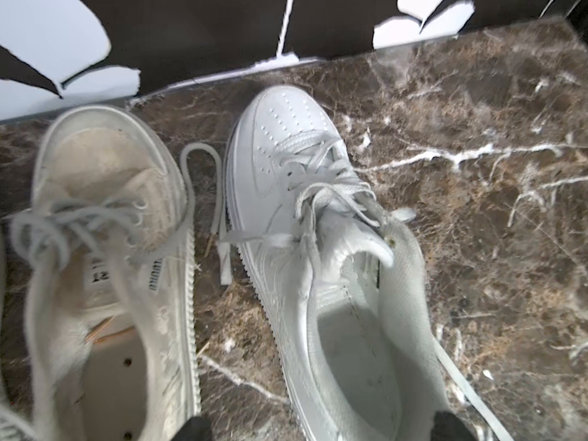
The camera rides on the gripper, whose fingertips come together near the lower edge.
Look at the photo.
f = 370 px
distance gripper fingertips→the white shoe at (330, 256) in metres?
0.10
